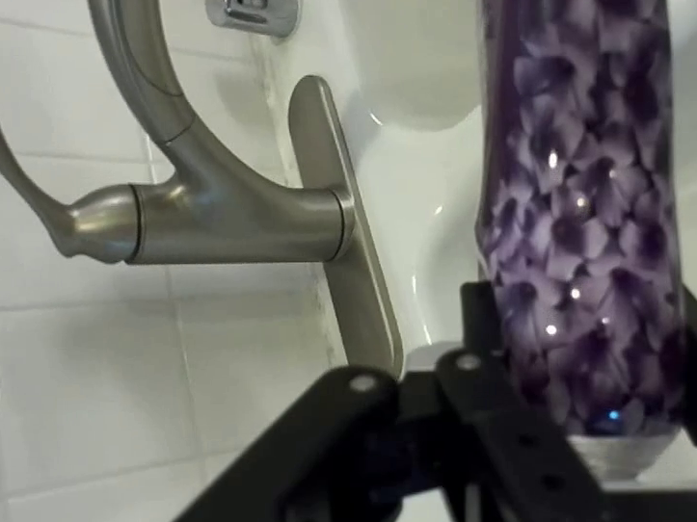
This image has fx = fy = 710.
Query: For this image, determine the depth of the faucet seen at column 239, row 222.
Result: Estimated at 473 millimetres.
Query: Work out how far the spot at pixel column 494, row 377 is from the faucet seen at column 239, row 222.
Result: ~368 millimetres
Query: Find the distance between the spot at pixel column 202, row 325 and the camera.
Result: Roughly 520 millimetres from the viewpoint.
Query: What's the camera's distance to the spot at pixel column 166, row 101?
Result: Looks like 409 millimetres.
Query: In this picture, how far from the camera is the spot at pixel column 318, row 182?
Result: Close to 552 millimetres.
Query: How far away from the viewer does the spot at pixel column 2, row 380 sit?
Result: Estimated at 448 millimetres.
